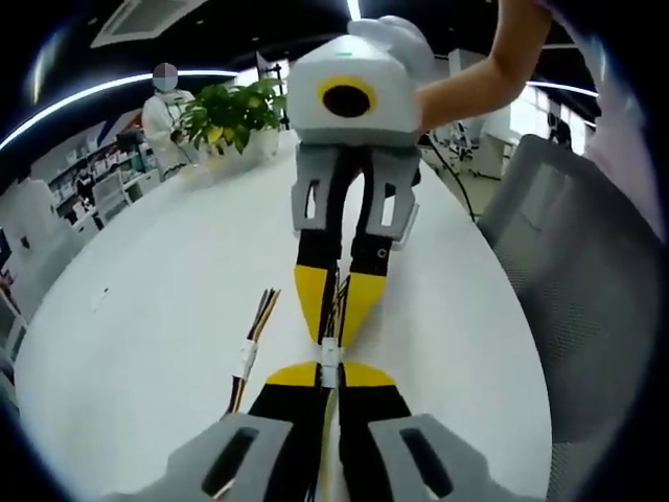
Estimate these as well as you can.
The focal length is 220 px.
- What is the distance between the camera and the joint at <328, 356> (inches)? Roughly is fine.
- Around 5 inches
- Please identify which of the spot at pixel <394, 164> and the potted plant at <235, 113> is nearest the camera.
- The spot at pixel <394, 164>
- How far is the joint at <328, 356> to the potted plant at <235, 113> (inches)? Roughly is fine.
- Around 26 inches
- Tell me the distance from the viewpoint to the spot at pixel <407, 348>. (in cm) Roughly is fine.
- Around 15 centimetres
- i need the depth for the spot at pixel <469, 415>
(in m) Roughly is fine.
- Around 0.10 metres
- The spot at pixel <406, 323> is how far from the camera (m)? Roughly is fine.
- Around 0.17 metres
